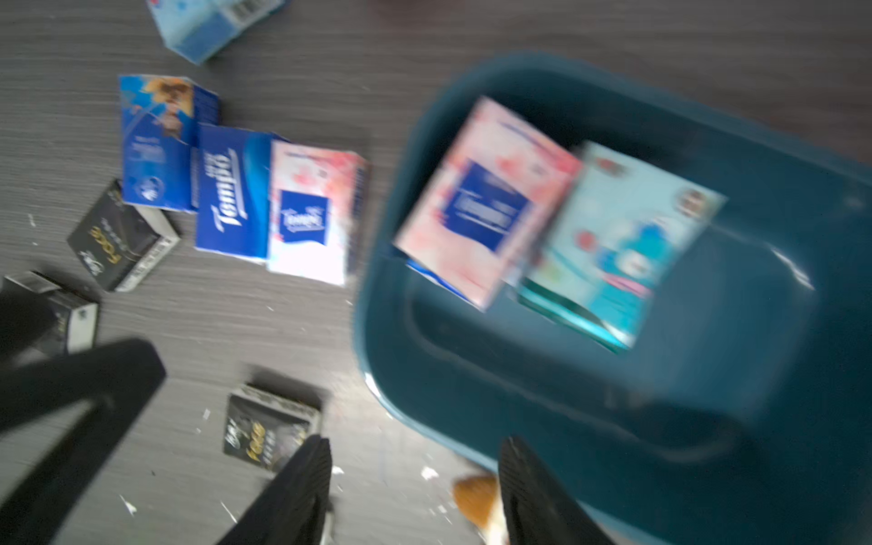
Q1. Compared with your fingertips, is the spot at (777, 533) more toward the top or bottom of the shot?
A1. bottom

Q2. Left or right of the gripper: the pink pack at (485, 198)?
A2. right

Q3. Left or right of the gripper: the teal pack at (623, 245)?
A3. right

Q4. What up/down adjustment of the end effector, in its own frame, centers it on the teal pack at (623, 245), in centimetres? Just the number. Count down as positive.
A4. -4.1

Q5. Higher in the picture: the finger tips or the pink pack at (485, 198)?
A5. the pink pack at (485, 198)

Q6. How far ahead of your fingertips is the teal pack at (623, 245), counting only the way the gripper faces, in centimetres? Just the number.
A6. 5.6

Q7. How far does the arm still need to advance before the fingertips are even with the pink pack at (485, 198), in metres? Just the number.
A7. 0.069

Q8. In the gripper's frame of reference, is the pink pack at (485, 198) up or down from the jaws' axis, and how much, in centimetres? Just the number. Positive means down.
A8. -5.6

